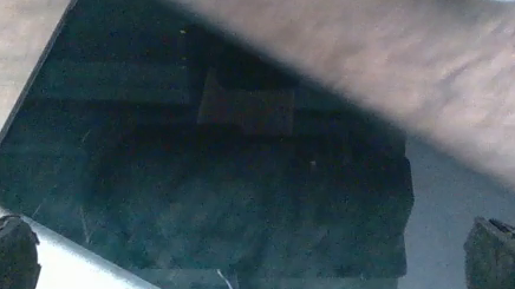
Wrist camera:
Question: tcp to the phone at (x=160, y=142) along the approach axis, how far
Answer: 3 cm

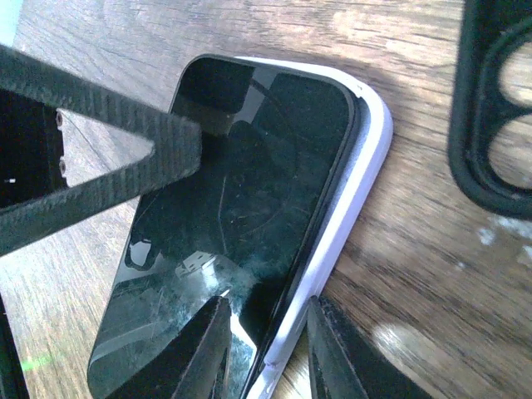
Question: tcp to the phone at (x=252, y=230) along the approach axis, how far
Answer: 2 cm

